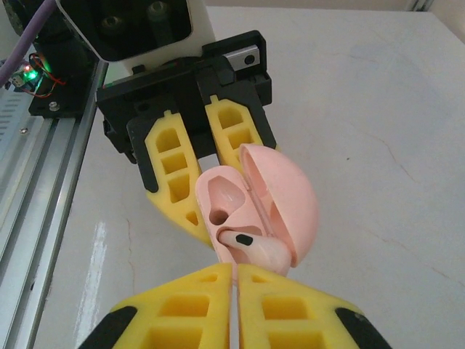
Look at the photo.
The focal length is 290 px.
The pink earbud at column 269, row 254 is located 1.4 centimetres from the end effector's fingertips.
